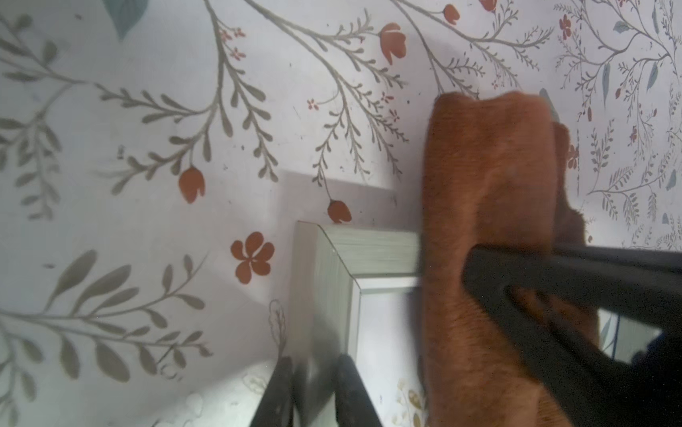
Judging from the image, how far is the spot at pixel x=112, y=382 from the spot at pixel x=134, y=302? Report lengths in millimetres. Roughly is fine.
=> 22 mm.
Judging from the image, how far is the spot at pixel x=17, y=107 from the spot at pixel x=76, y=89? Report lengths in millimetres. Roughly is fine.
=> 12 mm.
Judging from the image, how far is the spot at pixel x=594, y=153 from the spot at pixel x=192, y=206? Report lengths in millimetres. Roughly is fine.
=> 251 mm.
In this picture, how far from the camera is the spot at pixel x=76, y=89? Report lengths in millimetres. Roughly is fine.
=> 62 mm.
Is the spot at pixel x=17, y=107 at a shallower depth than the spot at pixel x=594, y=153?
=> Yes.
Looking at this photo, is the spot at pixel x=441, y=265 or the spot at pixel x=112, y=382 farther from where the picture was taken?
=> The spot at pixel x=441, y=265.
